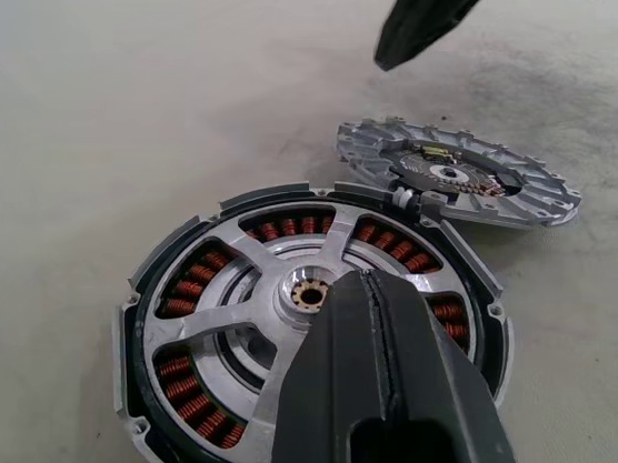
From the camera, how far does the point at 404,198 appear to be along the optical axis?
0.465 feet

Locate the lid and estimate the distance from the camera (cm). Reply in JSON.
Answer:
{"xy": [461, 180], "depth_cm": 17.2}

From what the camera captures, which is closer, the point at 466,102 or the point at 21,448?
the point at 21,448

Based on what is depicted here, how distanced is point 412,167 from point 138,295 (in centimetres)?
11.4

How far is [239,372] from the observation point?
0.107 meters

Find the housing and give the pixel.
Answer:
[300, 332]

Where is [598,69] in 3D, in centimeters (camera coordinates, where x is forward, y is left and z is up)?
(27.9, -19.1, 10.7)

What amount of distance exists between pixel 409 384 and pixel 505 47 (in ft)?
1.025

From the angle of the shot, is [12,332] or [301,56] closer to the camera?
[12,332]

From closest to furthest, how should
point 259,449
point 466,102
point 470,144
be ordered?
1. point 259,449
2. point 470,144
3. point 466,102

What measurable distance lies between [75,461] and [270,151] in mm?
150

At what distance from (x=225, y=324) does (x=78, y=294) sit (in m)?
0.068

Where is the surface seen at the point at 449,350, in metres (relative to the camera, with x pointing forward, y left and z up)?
(0.066, -0.022, -0.018)

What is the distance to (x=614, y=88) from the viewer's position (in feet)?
0.861

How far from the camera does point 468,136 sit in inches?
7.98

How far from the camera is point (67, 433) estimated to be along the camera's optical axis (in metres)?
0.115

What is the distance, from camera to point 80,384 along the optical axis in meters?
0.126

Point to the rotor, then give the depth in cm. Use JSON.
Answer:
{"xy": [262, 270], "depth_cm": 12.2}

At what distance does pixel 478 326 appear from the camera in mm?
112

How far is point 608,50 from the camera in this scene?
29.9 cm
